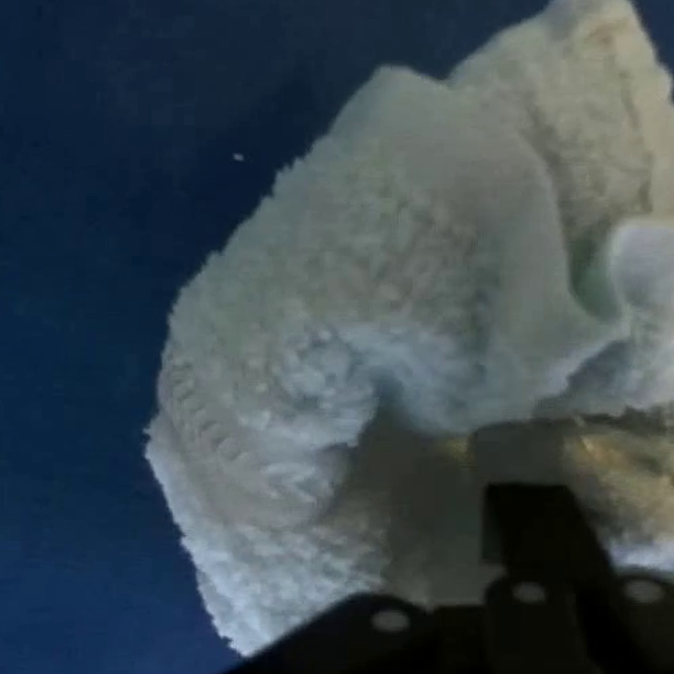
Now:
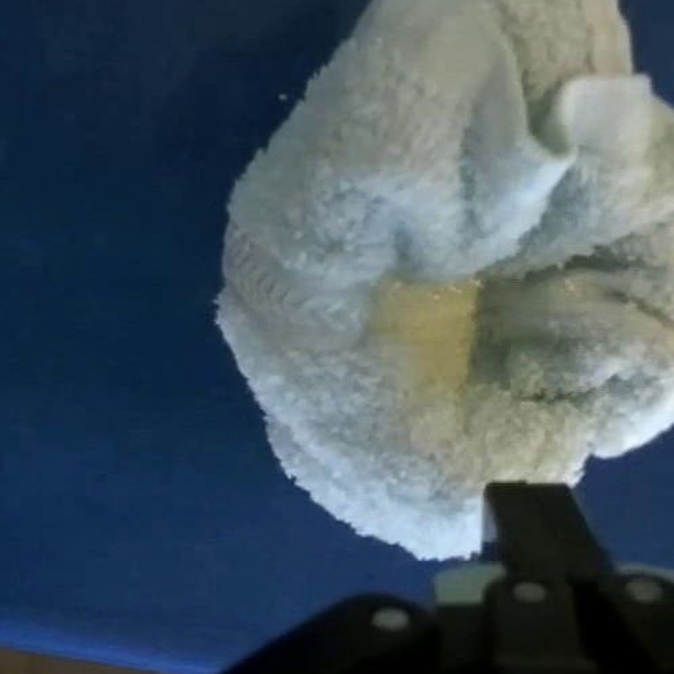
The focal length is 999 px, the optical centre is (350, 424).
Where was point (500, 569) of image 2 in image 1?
on the gripper
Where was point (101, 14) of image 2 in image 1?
[28, 50]
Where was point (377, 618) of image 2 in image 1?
on the gripper
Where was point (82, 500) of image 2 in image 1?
out of view
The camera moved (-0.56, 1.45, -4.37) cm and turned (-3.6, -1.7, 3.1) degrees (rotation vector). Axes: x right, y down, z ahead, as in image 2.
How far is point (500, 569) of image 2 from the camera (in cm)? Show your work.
Same point in image 1: it moves with the camera, so can't triangulate
Depth ≈ 13.9 cm
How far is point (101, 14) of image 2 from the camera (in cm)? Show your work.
Same point in image 1: (28, 50)
Lens distortion: small
Corrected for the turn = (28, 50) rotated by (3.6, 1.7, -3.1) degrees = (31, -2)
Disparity in x = 31 − 101 = -70 px
Pixels from centre = 31 − 350 = -319 px
Depth = (focal length × move right − pixels from centre × move ahead) / disparity = (999 × (-0.56) − (-319) × (-4.37)) / (-70) = (-559.44 − 1394.03) / (-70) = -1953.47 / (-70) = 27.9 cm
